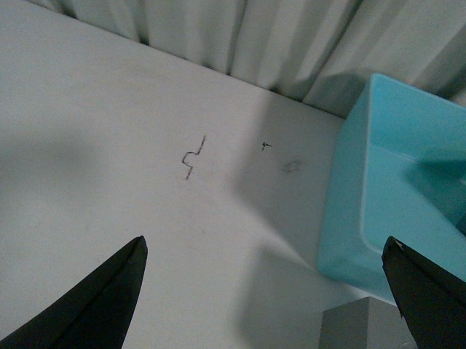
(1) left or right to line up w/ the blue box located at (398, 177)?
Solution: Right.
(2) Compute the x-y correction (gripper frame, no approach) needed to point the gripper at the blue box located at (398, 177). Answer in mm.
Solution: Right 222 mm, down 130 mm.
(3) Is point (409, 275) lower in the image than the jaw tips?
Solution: Yes.
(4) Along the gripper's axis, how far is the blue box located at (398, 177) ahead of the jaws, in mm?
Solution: 271 mm.
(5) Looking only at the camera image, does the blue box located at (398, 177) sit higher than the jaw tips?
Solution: Yes.
